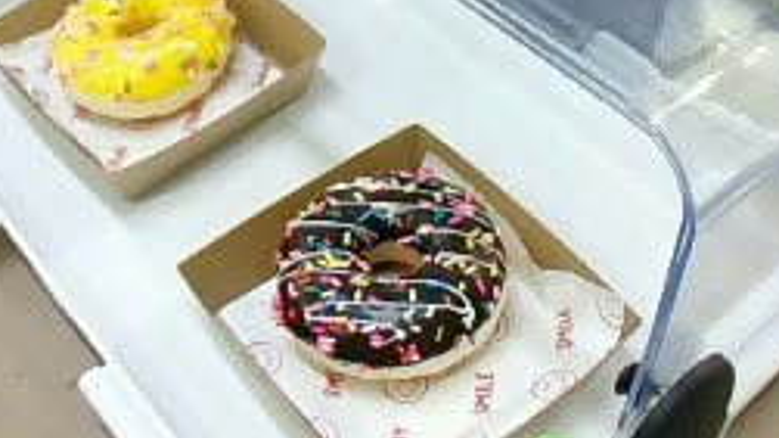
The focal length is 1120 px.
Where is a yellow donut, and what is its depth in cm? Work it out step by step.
Pixel: (147, 38)
Opposite edges: (63, 84), (224, 3)
Size in the image = √((224 - 63)² + (84 - 3)²) = 180 px
Actual size ≈ 9.0 cm
Distance = focal length · actual size / size in the image = 1120 · 9.0 / 180 = 56.0 cm
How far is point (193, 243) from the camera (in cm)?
50.5
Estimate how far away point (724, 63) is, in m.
0.315
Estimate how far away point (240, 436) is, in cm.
43.5
